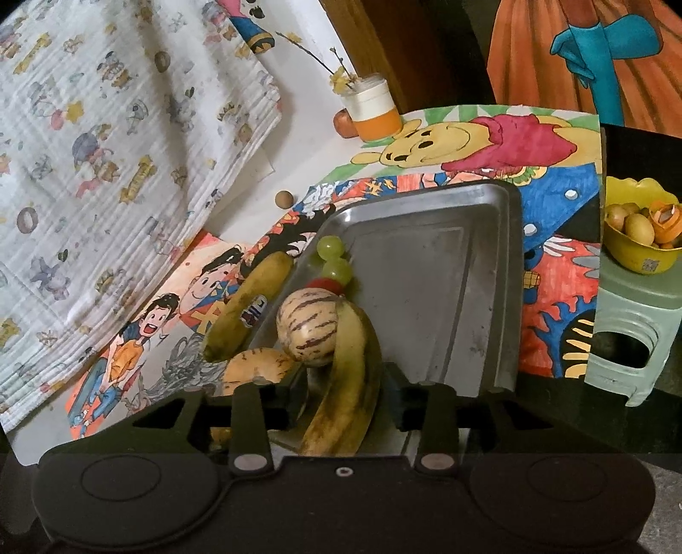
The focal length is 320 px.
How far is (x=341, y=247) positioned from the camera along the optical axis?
0.956ft

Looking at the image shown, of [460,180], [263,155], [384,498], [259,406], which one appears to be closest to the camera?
[384,498]

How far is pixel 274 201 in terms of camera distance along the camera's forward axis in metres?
0.43

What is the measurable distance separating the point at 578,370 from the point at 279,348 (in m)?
0.21

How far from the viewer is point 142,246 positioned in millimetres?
372

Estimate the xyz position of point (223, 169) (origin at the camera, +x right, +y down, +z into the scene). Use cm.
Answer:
(-18.1, -18.6, 42.7)

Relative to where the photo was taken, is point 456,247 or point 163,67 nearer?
point 456,247

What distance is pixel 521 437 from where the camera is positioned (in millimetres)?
60

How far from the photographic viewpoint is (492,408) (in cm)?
7.3

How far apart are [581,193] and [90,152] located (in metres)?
0.53

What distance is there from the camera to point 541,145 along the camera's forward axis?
286 millimetres

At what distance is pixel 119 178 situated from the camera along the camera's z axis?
1.053ft

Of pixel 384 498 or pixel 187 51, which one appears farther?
pixel 187 51

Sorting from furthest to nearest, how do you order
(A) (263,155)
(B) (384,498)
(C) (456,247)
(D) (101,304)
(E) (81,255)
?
(A) (263,155) > (D) (101,304) > (E) (81,255) > (C) (456,247) > (B) (384,498)

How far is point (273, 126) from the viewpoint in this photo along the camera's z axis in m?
0.47

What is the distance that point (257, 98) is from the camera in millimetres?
428

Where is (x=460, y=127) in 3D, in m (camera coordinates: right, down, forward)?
(0.165, -0.239, 0.392)

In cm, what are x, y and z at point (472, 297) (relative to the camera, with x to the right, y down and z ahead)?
(8.3, 0.2, 19.6)

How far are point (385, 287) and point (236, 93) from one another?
39.3cm

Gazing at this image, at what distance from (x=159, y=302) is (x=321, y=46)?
548 mm

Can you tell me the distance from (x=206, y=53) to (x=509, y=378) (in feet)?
1.76

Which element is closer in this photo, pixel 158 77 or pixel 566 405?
pixel 566 405

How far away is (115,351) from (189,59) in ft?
1.46
